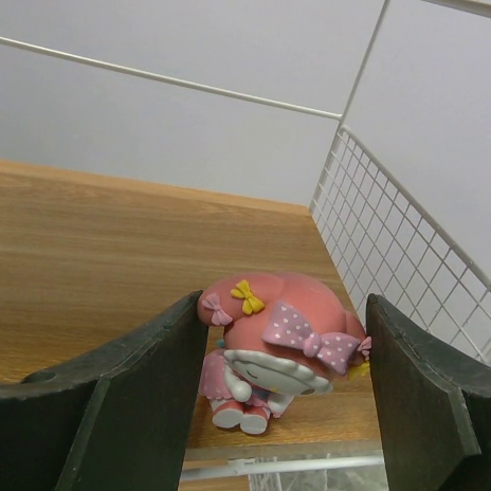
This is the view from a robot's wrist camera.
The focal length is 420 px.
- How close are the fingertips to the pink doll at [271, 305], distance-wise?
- About 23 mm.
